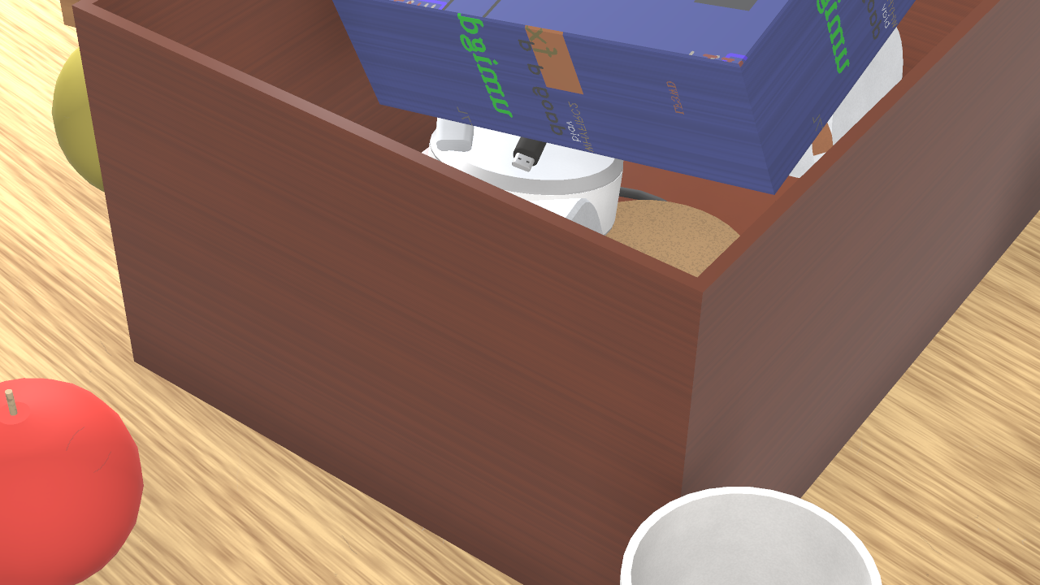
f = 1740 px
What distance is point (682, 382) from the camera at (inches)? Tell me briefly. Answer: Close to 20.5 inches.
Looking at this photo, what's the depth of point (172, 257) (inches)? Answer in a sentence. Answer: It's roughly 26.0 inches from the lens.
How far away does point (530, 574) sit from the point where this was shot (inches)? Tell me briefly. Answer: Roughly 24.6 inches.
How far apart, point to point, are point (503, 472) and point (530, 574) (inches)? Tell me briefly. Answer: About 1.8 inches apart.
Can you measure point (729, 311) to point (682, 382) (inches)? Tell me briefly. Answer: Looks like 1.0 inches.
